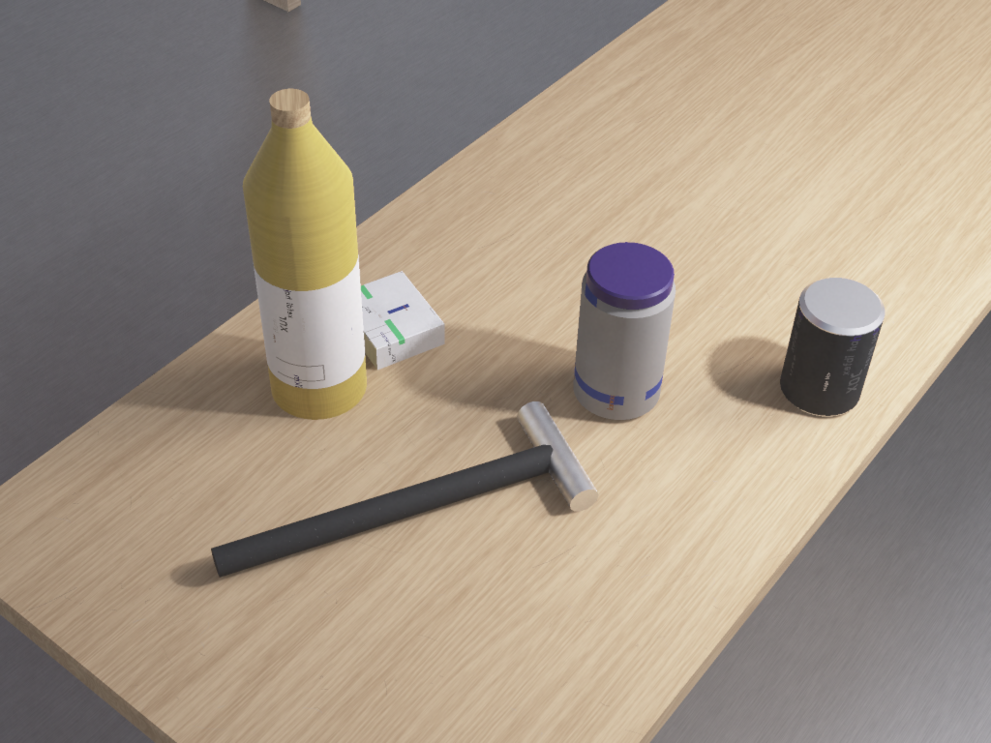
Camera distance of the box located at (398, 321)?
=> 4.2 ft
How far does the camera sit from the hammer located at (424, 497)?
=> 3.7 ft
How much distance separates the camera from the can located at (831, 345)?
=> 3.9 ft
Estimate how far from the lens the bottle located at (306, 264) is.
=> 3.6 ft
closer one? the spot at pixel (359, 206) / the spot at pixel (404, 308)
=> The spot at pixel (404, 308)
